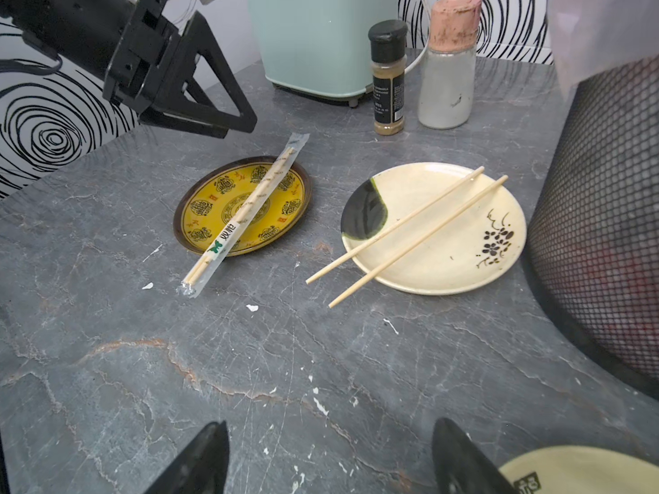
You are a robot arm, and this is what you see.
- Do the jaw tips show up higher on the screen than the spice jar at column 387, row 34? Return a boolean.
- False
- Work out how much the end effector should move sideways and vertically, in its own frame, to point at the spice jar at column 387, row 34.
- 5.6 cm to the right and 14.5 cm up
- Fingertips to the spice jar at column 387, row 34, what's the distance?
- 34.6 cm
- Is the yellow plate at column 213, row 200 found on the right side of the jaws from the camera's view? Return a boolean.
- False
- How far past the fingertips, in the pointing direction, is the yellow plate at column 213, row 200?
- 28.4 cm
